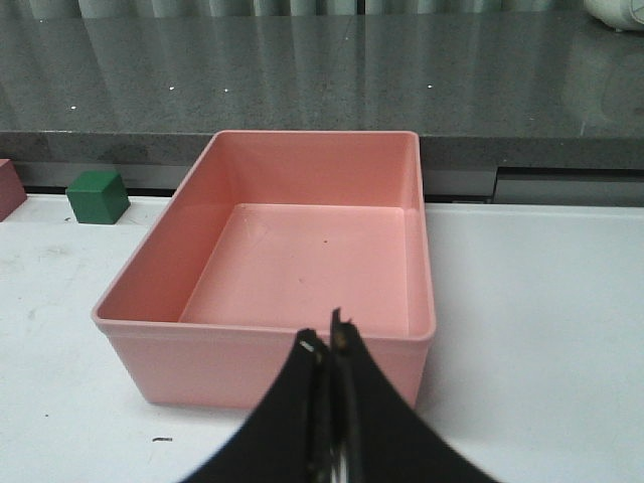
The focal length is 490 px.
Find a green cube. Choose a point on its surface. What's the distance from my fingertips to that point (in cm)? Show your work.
Where the fingertips would meet: pixel (331, 365), depth ≈ 11.7 cm
Green cube: pixel (97, 195), depth ≈ 61.0 cm
Ahead = object depth − fingertip depth = 61.0 − 11.7 = 49.3 cm
Right of the fingertips ≈ -27.4 cm
Down from the fingertips ≈ -7.4 cm
Total distance = √(ahead² + right² + down²) = √(49.3² + (-27.4)² + (-7.4)²) = 56.9 cm
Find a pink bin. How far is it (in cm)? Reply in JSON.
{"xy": [287, 226], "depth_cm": 60.6}
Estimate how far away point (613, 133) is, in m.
0.579
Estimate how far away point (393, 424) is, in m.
0.074
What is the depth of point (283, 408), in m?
0.080
